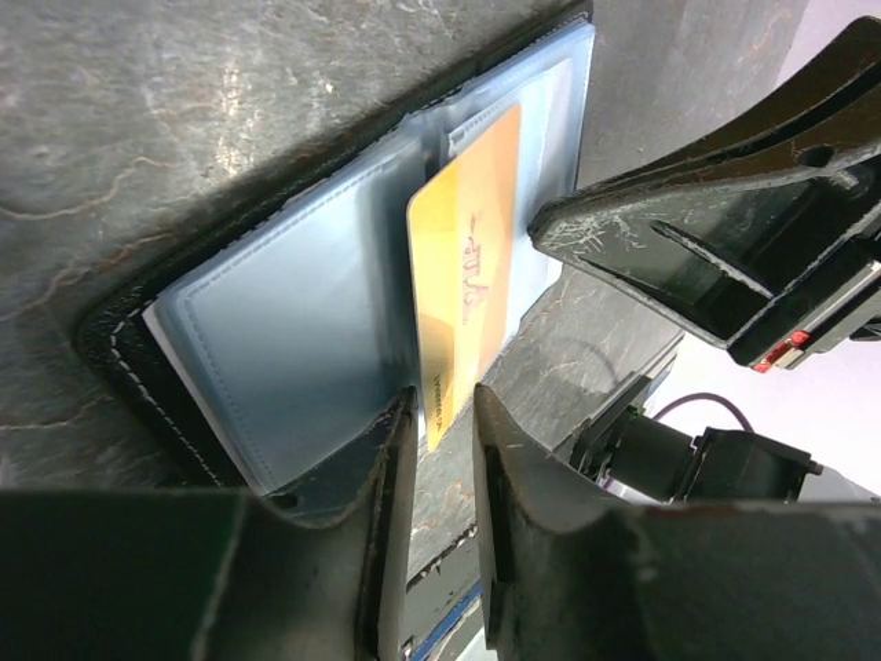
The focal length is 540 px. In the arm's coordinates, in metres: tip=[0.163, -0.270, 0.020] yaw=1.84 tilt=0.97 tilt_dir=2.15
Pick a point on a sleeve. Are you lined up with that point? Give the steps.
Sleeve: pixel (296, 310)
Going straight down, the gripper lands at: (433, 399)
Offset right in the image: about -0.034 m
Offset up in the image: about 0.045 m
Image right, in the arm's axes = (cos(yaw), sin(yaw)) = (cos(1.84), sin(1.84)) = (-0.266, 0.964)
Image up, in the arm's axes = (-sin(yaw), cos(yaw)) = (-0.964, -0.266)
Move = offset right * image right + offset up * image up = -0.034 * (-0.266, 0.964) + 0.045 * (-0.964, -0.266) = (-0.034, -0.045) m
New position = tip + move = (0.163, -0.270) + (-0.034, -0.045) = (0.129, -0.315) m
Length of the move = sqrt((-0.034)^2 + (-0.045)^2) = 0.056 m
Lined up (within 0.02 m)? 0.056 >= 0.02, so no
